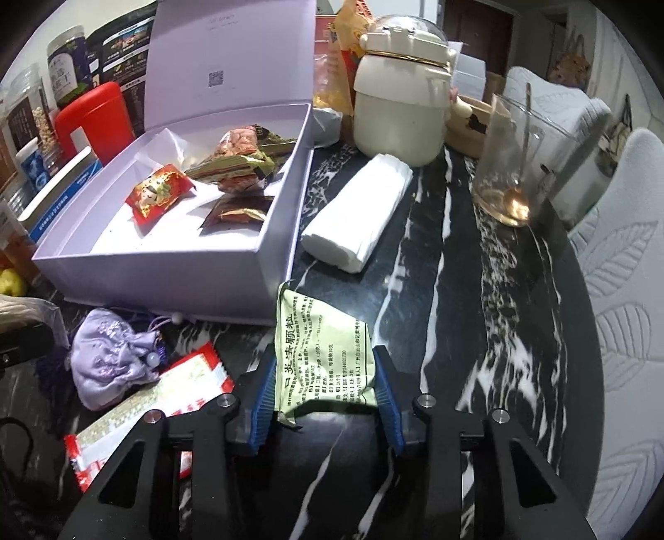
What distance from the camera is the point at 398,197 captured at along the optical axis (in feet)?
0.616

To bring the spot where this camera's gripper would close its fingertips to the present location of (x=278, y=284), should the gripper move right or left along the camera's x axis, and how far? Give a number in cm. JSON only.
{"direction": "left", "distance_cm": 2.6}

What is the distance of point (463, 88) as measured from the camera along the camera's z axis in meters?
0.427

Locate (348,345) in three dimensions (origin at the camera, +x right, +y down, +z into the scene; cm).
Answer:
(0.9, 2.7, 10.8)

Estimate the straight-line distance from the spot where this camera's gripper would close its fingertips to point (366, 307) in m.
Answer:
0.036

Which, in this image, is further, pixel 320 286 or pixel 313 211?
pixel 313 211

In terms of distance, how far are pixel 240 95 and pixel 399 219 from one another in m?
0.219

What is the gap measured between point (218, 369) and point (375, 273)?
0.109 metres

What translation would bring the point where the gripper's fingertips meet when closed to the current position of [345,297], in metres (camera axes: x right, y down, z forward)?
(0.010, -0.028, 0.021)

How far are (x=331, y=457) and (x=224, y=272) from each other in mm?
97

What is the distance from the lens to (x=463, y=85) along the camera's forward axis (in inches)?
16.55

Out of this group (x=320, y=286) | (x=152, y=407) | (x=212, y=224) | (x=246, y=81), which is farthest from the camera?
(x=246, y=81)

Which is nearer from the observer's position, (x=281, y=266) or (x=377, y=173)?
(x=281, y=266)

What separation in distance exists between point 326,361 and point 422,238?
4.82 inches

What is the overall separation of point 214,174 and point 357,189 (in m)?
0.108

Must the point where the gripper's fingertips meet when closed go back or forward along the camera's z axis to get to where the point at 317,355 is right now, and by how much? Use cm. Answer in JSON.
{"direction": "back", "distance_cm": 2.2}

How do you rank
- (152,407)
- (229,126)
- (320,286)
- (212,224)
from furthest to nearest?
(229,126)
(212,224)
(320,286)
(152,407)

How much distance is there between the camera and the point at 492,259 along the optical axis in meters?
0.169

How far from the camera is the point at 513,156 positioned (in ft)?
0.488

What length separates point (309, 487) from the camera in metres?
0.089

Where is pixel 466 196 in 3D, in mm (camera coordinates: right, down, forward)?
(140, -87, 218)

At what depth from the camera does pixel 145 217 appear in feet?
0.584

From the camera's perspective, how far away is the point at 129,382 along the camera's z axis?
0.096 m

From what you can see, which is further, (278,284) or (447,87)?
(447,87)

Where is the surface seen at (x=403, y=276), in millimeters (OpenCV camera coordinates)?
(49, -4, 159)

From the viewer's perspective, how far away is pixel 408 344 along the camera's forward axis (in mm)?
132

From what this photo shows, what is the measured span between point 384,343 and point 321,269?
0.061m
